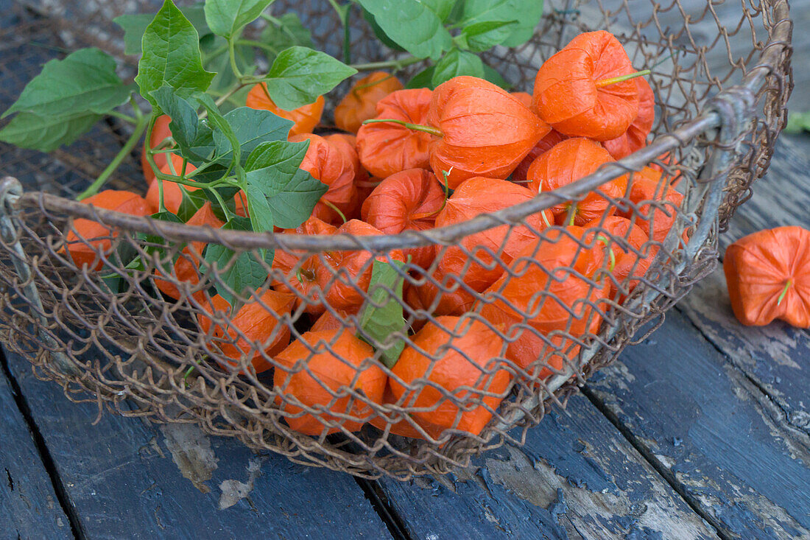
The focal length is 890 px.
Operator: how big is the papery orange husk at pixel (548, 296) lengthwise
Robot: 2.1 inches
